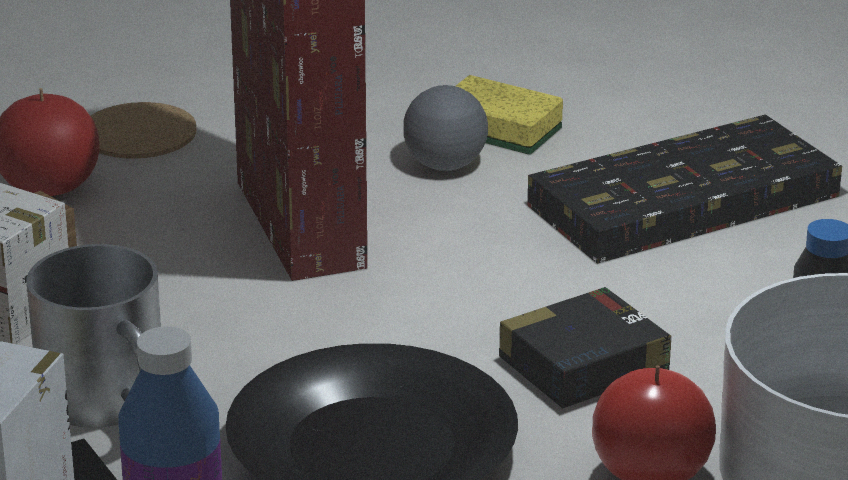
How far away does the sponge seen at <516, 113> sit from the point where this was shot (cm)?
183 centimetres
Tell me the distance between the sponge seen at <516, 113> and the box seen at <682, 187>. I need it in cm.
17 centimetres
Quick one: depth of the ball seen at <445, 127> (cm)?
176 centimetres
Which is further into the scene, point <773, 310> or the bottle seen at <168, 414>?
Point <773, 310>
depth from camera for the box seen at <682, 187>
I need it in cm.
172 centimetres
